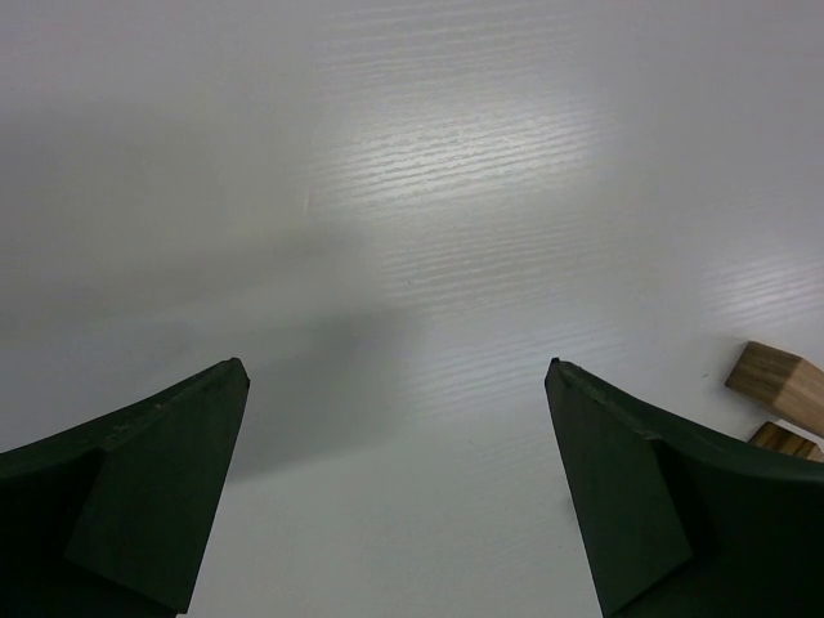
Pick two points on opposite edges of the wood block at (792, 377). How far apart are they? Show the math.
Physical size ≈ 3.0 cm
Edges: (774, 410), (803, 358)
Size in pixels = √((803 - 774)² + (410 - 358)²) = 60 px
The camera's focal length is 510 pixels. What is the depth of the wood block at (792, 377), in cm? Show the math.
Depth = focal length · physical size / size in pixels = 510 · 3.0 / 60 = 25.5 cm
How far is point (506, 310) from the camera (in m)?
0.231
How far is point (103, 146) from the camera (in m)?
0.171
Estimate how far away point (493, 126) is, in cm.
20.9
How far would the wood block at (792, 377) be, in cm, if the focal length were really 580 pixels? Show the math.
Depth = focal length · physical size / size in pixels = 580 · 3.0 / 60 = 29.0 cm
